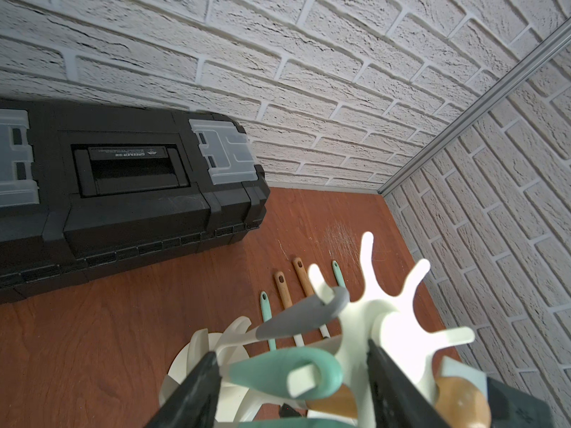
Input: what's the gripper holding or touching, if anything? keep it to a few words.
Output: seemingly some green and cream kitchen utensils
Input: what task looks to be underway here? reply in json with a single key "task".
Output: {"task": "handling or sorting kitchen utensils on a wooden surface"}
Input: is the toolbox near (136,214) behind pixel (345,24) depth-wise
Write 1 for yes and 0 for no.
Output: 0
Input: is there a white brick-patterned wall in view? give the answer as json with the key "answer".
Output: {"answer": "yes"}
